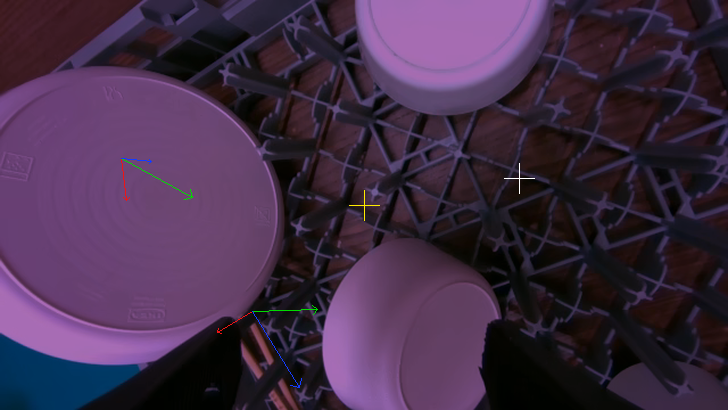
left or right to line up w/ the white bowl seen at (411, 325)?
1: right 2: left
1
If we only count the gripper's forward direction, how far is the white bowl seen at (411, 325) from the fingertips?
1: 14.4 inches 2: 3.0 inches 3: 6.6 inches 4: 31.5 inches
2
